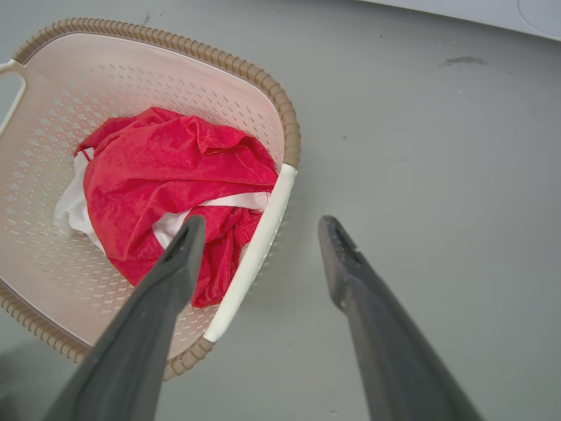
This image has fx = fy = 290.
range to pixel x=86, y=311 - 24 cm
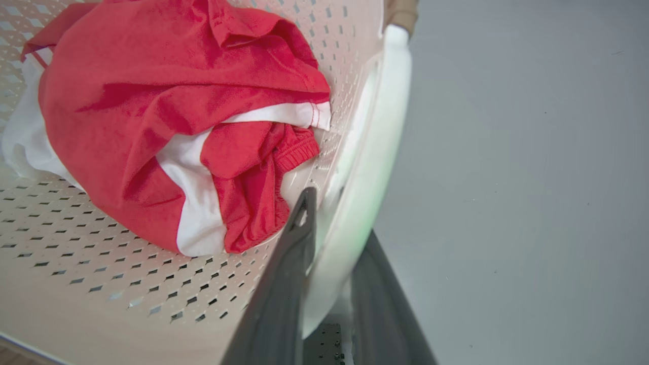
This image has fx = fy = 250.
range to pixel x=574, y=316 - 34 cm
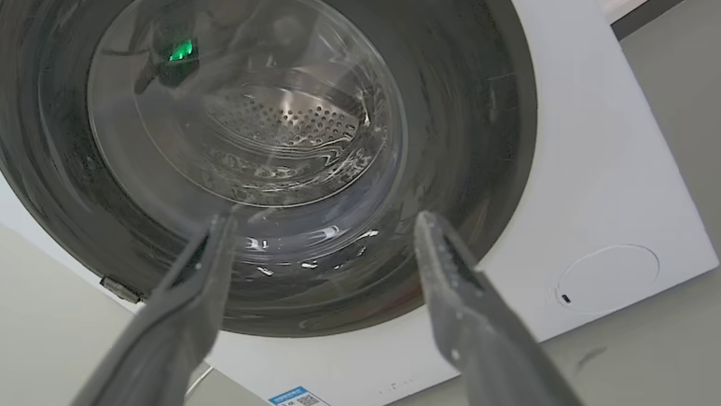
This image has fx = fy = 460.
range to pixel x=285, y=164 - 50 cm
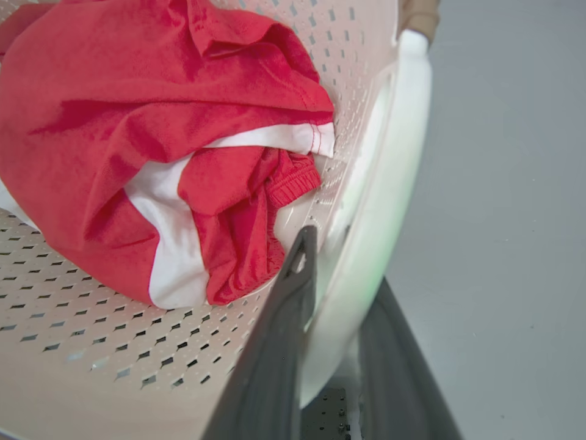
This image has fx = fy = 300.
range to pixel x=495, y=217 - 32 cm
